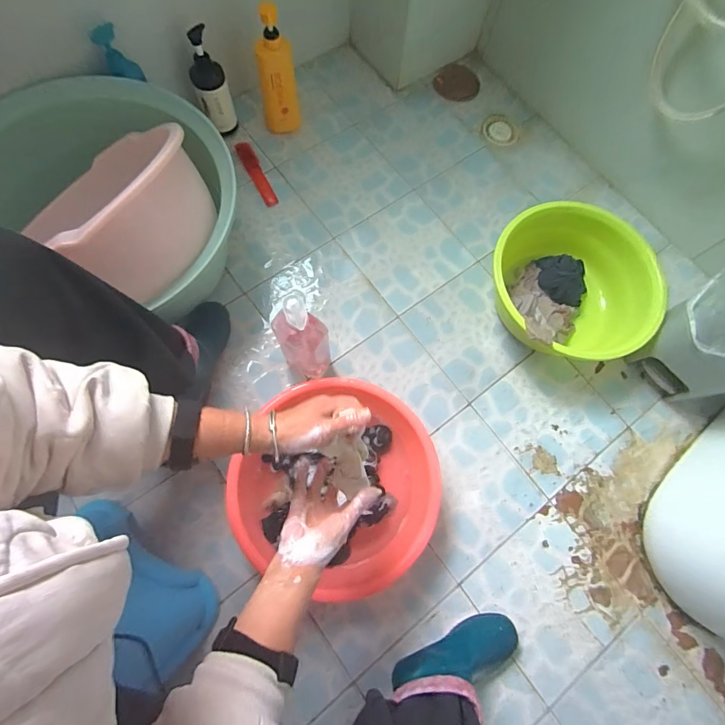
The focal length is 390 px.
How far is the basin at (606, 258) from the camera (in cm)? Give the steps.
Edges: (493, 284), (667, 286)
Real size: about 37.8 cm
Size in the image = sqrt((667 - 493)^2 + (286 - 284)^2) = 174 px
Distance from the camera = focal length * real size / size in the image = 390 * 37.8 / 174 = 84.7 cm
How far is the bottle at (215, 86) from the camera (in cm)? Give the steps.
Edges: (189, 29), (231, 134)
Real size: about 25.9 cm
Size in the image = sqrt((231 - 189)^2 + (134 - 29)^2) = 113 px
Distance from the camera = focal length * real size / size in the image = 390 * 25.9 / 113 = 89.4 cm
